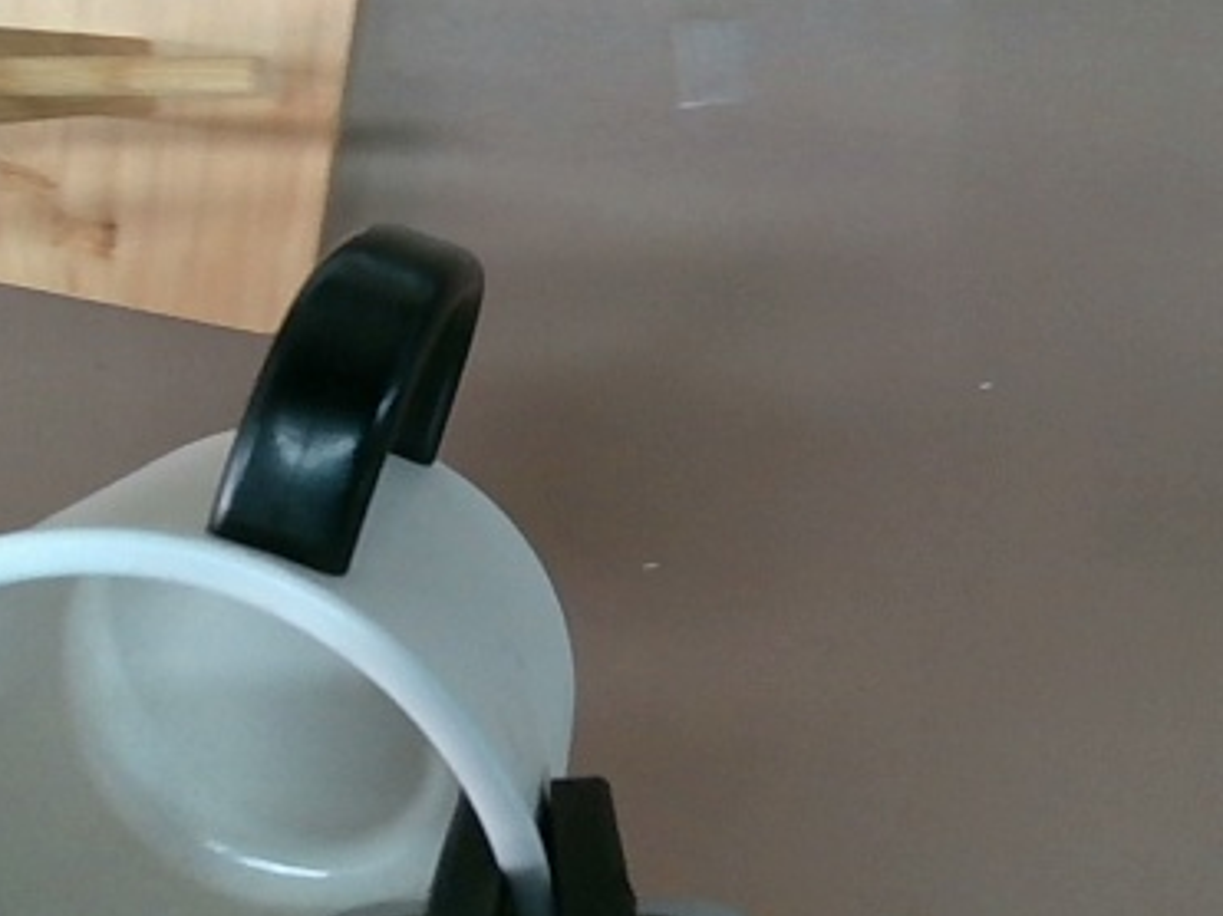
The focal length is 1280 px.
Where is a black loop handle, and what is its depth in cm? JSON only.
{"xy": [364, 367], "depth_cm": 13.5}
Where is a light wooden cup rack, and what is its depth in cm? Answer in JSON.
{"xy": [93, 80], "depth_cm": 31.2}
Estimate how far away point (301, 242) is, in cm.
45.9
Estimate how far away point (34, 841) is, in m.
0.177
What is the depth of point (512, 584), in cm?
18.1
